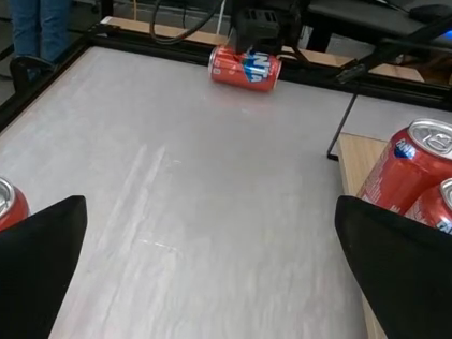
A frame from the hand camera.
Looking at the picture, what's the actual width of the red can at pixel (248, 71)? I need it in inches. I'd estimate 2.2 in.
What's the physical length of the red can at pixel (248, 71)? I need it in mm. It's about 121 mm long.
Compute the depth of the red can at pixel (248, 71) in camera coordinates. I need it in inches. I'd say 23.6 in.
